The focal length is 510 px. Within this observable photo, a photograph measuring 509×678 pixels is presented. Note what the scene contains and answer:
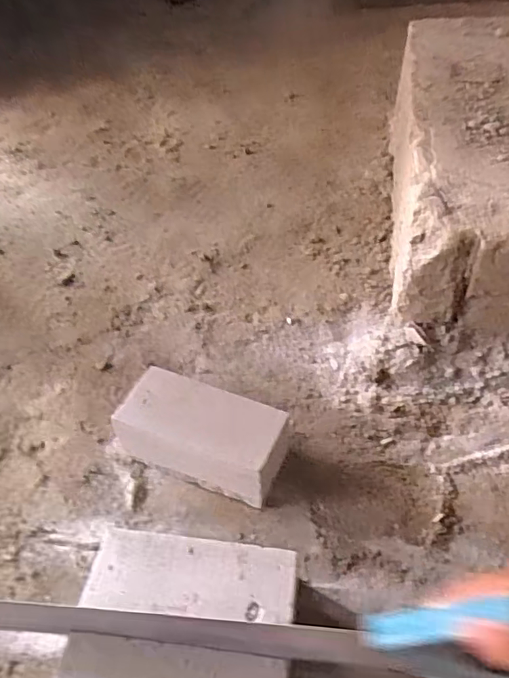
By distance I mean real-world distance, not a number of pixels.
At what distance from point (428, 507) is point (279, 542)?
0.17 metres

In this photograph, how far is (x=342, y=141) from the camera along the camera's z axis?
118.9 centimetres

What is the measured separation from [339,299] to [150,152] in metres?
0.69

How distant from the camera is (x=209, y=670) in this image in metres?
0.43

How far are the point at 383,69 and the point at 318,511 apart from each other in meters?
1.29

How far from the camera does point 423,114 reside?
820mm

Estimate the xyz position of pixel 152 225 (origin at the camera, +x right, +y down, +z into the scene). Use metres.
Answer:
(-0.200, -0.224, 0.998)

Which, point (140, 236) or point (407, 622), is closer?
point (407, 622)

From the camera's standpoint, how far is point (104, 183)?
1140 mm

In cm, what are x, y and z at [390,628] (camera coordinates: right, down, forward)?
(9.7, 20.7, 36.7)

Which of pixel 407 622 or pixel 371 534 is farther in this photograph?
pixel 371 534

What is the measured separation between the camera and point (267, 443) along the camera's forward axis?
0.57 meters

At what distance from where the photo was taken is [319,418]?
677 mm

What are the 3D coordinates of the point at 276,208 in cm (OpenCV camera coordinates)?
(4.3, -25.6, 99.7)

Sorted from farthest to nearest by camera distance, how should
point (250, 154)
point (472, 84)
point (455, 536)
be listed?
1. point (250, 154)
2. point (472, 84)
3. point (455, 536)

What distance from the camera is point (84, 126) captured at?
134.3 centimetres

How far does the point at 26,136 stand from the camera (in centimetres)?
132.9

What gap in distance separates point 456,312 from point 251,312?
30.5 centimetres

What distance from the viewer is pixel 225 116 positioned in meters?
1.32

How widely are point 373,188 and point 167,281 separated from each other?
462 mm

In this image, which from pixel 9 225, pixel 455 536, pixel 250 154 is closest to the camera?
pixel 455 536

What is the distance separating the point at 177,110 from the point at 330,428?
42.28 inches

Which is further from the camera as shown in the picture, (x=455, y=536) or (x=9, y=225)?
(x=9, y=225)
